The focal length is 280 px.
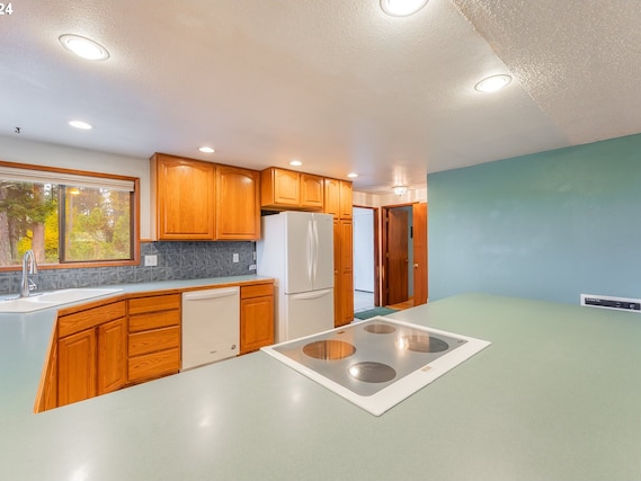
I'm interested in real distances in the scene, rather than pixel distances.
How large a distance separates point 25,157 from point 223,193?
5.22 feet

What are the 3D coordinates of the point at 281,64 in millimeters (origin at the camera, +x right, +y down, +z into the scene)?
(-191, -856, 1363)

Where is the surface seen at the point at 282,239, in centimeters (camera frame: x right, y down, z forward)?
(-42, -1, 312)

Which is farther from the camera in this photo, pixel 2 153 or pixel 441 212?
pixel 441 212

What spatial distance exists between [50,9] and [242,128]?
1161mm

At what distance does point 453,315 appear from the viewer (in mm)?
1596

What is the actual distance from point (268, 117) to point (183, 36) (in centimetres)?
79

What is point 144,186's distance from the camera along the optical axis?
114 inches

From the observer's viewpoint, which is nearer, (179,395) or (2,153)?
(179,395)

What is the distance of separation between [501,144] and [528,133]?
10.7 inches

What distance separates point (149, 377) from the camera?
242 cm

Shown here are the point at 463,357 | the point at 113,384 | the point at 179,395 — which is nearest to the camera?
the point at 179,395

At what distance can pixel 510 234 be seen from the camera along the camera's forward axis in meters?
2.94

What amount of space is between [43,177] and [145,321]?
60.0 inches

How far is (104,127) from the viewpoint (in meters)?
2.12

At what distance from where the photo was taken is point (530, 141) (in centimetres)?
248

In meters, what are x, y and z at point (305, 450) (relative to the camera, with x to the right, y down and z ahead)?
(-0.03, 0.41, 0.55)

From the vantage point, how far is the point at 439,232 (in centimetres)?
353

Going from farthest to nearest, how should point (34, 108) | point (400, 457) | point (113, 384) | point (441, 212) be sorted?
point (441, 212), point (113, 384), point (34, 108), point (400, 457)

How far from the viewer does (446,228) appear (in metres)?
3.48

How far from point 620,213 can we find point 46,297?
4.69m

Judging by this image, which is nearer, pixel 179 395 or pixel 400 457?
pixel 400 457

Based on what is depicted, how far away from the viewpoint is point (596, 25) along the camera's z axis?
1.11 meters
